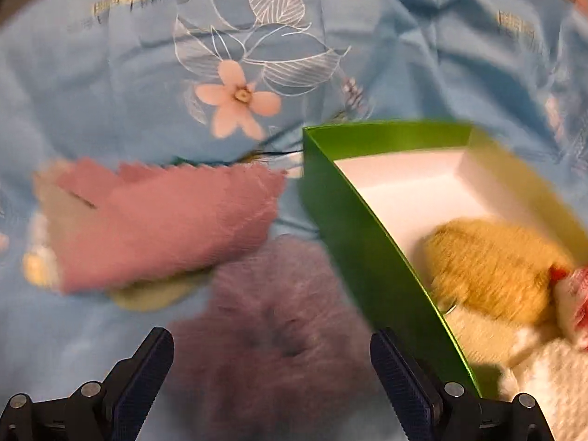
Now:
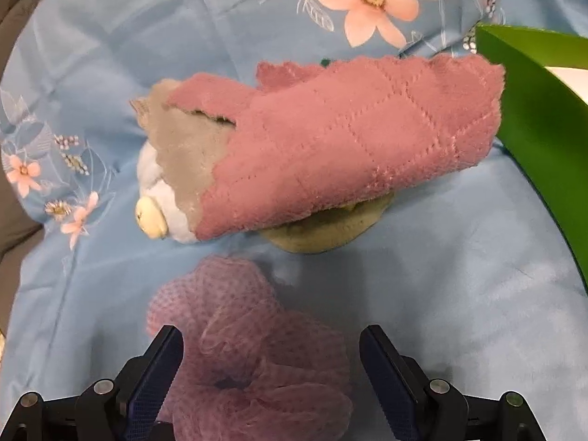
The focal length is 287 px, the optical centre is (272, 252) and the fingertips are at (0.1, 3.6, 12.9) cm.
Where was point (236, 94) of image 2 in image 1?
[103, 184]
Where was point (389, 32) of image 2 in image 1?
[249, 126]
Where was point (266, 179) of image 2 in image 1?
[105, 255]
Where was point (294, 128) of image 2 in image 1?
[130, 219]
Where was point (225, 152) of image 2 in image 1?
[86, 231]
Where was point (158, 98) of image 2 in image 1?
[51, 176]
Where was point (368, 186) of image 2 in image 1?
[167, 267]
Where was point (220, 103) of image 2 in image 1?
[91, 190]
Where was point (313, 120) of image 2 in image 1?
[143, 214]
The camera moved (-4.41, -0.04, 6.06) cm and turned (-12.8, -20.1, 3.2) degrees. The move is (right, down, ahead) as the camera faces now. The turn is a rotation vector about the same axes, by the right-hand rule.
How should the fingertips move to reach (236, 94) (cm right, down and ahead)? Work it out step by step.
Match in image 1: (103, 184)
Lens distortion: too large to triangulate
Estimated depth ~ 15.6 cm
Right of the camera ~ -2.2 cm
Down from the camera ~ -9.7 cm
Offset = (right, down, depth) - fingertips = (-2.2, -9.7, 15.6) - (0.1, 3.6, 12.9) = (-2.3, -13.3, 2.7) cm
Would the fingertips close on that exact spot? no
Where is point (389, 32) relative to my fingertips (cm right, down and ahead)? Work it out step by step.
Match in image 1: (249, 126)
Lens distortion: too large to triangulate
Estimated depth ~ 18.8 cm
Right of the camera ~ 10.7 cm
Down from the camera ~ -20.1 cm
Offset = (right, down, depth) - fingertips = (10.7, -20.1, 18.8) - (0.1, 3.6, 12.9) = (10.6, -23.7, 5.9) cm
Would the fingertips close on that exact spot? no
